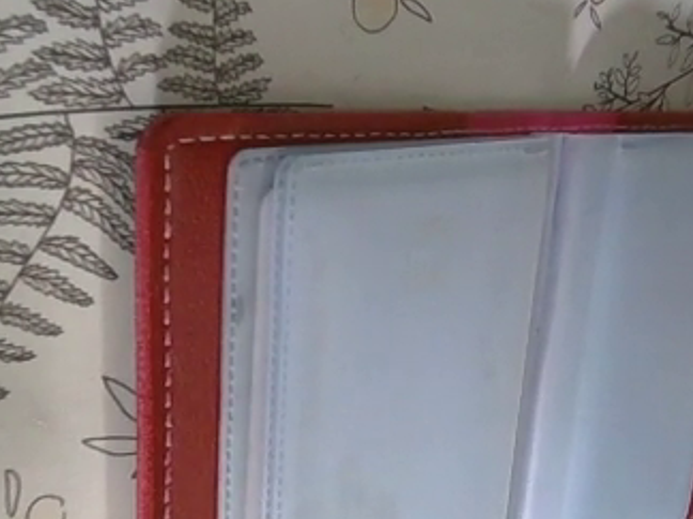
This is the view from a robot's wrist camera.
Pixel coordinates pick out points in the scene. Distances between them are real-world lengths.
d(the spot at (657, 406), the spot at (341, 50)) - 4.4 in.
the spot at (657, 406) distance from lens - 7.4 in.
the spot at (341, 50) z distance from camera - 4.9 in.
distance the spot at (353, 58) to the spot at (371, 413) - 2.1 in.
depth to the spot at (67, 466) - 4.4 in.
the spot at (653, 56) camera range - 6.8 in.
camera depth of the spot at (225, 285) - 4.4 in.
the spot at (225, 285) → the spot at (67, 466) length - 1.3 in.
